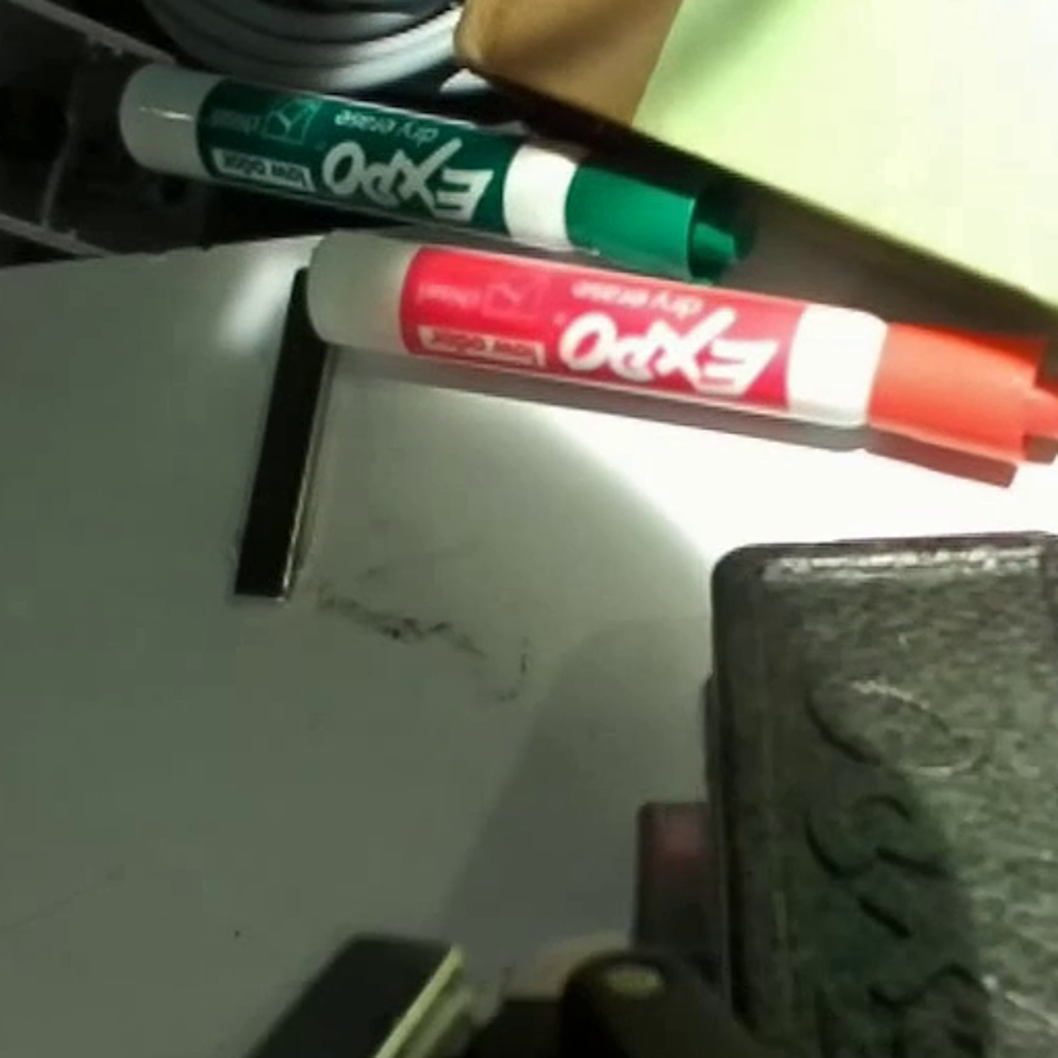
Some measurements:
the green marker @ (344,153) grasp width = 16 millimeters
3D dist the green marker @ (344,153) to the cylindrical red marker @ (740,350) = 81 millimeters
